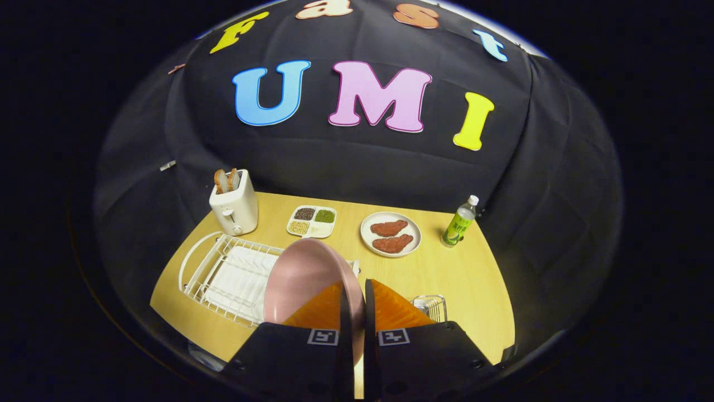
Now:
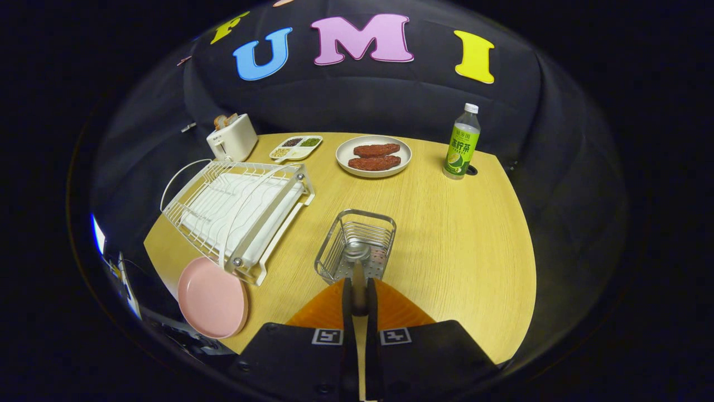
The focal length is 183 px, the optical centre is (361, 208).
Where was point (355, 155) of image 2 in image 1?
[374, 234]
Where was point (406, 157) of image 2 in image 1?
[416, 235]
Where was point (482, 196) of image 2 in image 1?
[471, 259]
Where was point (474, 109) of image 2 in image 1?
[475, 201]
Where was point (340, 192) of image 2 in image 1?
[375, 272]
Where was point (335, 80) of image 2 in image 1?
[346, 145]
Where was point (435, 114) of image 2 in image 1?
[428, 185]
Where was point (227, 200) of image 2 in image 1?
[262, 282]
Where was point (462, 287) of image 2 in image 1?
[470, 320]
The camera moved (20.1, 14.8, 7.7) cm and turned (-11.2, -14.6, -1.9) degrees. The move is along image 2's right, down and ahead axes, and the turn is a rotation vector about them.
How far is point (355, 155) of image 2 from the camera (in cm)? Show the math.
Same point in image 1: (374, 234)
Lens distortion: too large to triangulate
Depth by eye ≈ 48.4 cm
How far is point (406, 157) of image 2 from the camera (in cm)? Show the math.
Same point in image 1: (416, 235)
Lens distortion: too large to triangulate
Depth by eye ≈ 44.2 cm
